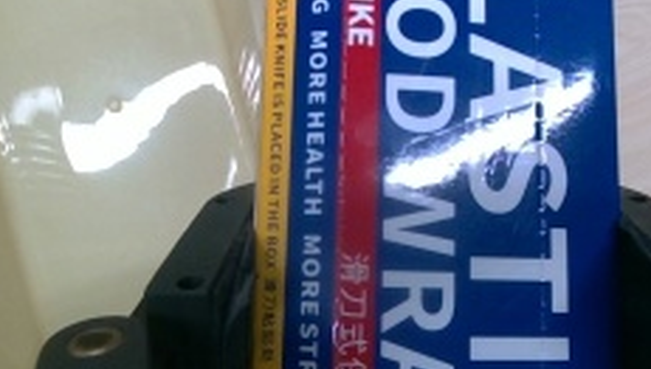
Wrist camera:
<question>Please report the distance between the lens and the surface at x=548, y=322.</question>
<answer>86 mm</answer>
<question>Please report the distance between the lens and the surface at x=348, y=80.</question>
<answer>91 mm</answer>
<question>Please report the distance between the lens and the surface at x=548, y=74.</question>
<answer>93 mm</answer>
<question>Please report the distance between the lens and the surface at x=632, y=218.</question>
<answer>87 mm</answer>
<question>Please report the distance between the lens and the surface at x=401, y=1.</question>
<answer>93 mm</answer>
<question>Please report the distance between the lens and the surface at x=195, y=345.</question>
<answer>72 mm</answer>
